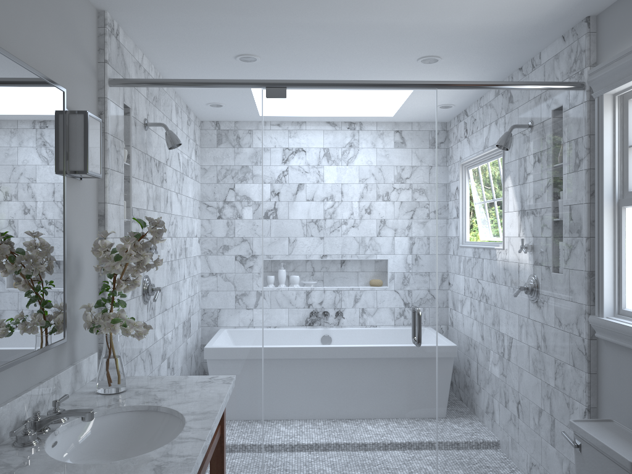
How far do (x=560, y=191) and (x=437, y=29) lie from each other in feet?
12.2

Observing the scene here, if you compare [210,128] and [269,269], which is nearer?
[269,269]

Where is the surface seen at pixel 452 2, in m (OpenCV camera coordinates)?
(0.61, -1.05, 2.44)

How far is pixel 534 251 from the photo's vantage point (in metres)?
5.63

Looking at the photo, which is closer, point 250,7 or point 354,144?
point 250,7

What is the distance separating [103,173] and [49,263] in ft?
2.21

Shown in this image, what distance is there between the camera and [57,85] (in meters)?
2.03

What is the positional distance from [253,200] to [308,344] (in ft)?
6.77

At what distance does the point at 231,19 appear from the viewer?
2.63 m

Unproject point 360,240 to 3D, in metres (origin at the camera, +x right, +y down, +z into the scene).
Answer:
(0.56, 0.04, 6.90)

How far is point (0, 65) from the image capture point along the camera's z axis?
5.42 feet

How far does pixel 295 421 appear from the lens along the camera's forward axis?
5.39 meters

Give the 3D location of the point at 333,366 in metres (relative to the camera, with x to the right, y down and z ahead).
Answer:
(0.18, 1.31, 5.54)

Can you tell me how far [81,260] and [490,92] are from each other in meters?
6.12

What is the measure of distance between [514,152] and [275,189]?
9.86 feet

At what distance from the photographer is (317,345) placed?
18.4 feet

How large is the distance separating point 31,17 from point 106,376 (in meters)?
1.35

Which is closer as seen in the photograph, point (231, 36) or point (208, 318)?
point (231, 36)

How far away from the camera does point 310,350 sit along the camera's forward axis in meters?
5.58

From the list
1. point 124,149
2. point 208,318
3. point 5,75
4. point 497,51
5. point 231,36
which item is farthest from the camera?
point 208,318

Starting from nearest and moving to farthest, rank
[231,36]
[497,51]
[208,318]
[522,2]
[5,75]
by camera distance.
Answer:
[5,75] → [522,2] → [231,36] → [497,51] → [208,318]

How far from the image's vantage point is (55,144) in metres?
2.03

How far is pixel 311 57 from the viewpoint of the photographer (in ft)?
10.5
